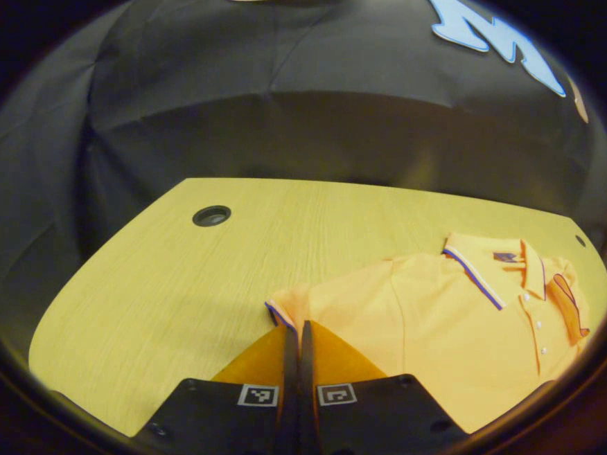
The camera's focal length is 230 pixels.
### What's the distance from my viewpoint to the orange polo shirt at (442, 318) (metres)? Answer in a sentence.
Measured from the camera, the orange polo shirt at (442, 318) is 0.146 meters away.

### Does the camera see the wooden table at (166, 291) from a shorter distance than the surface at (287, 153)? (yes/no)
Yes.

### distance camera the surface at (337, 287)
Answer in metres. Tell me briefly.
The surface at (337, 287) is at a depth of 0.182 meters.

### If I drew a straight line from the surface at (337, 287) to the wooden table at (166, 291), how long would it be (metres)? Answer in a sentence.
From the surface at (337, 287) to the wooden table at (166, 291) it is 0.158 meters.

### Figure out whether the surface at (384, 316) or the surface at (177, 253) is nearer the camera. Answer in a sentence.
Of the surface at (384, 316) and the surface at (177, 253), the one nearer the lens is the surface at (384, 316).

### Need the closer of the surface at (470, 188) and the surface at (414, 310) to the camera. Answer in a sentence.
Comparing how far the surface at (470, 188) and the surface at (414, 310) are from the camera, the nearer is the surface at (414, 310).

